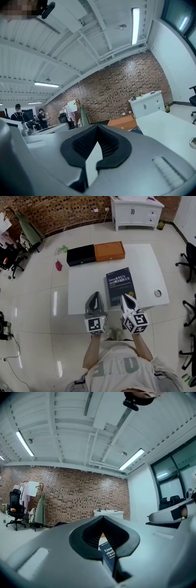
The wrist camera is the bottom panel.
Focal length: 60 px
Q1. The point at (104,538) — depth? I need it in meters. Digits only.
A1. 0.362

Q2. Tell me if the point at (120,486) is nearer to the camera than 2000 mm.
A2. No

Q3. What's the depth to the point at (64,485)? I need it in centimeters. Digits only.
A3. 203.6

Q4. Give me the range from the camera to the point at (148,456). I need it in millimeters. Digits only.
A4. 1572

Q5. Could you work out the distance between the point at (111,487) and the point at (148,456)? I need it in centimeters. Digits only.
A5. 200.6

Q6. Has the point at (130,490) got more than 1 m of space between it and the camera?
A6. Yes

